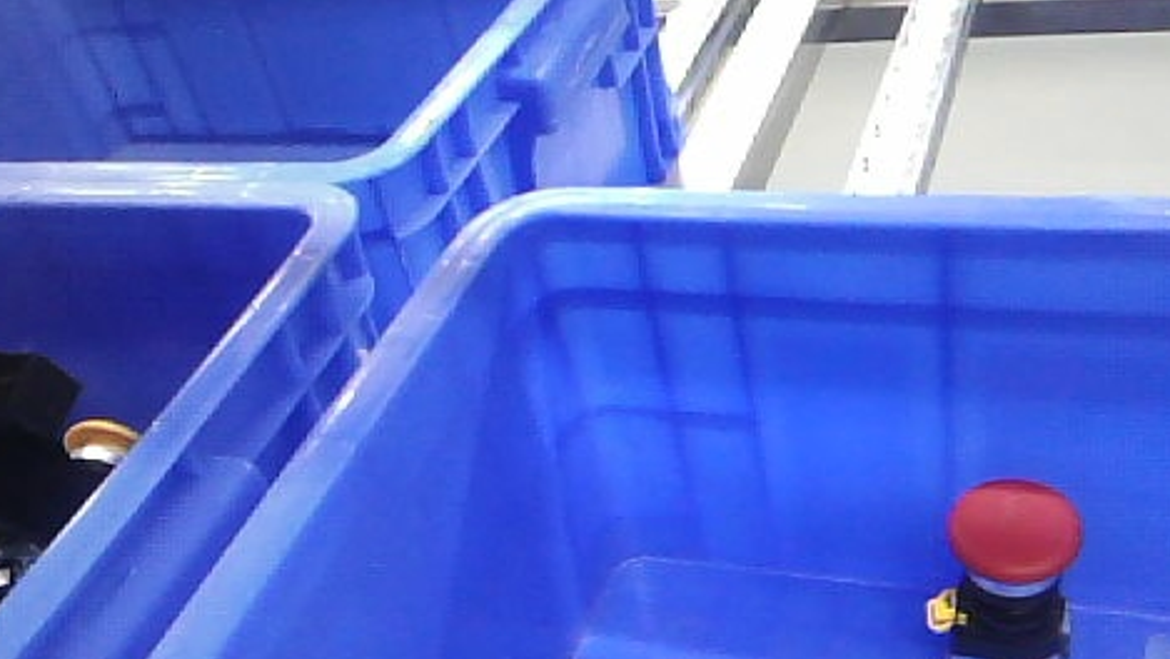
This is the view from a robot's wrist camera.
The breadth of the red button at (1014, 527) is about 1.4 inches.
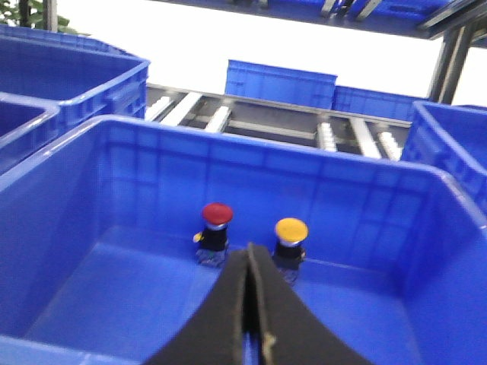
The breadth of the yellow button at (291, 230) is about 1.4 inches.
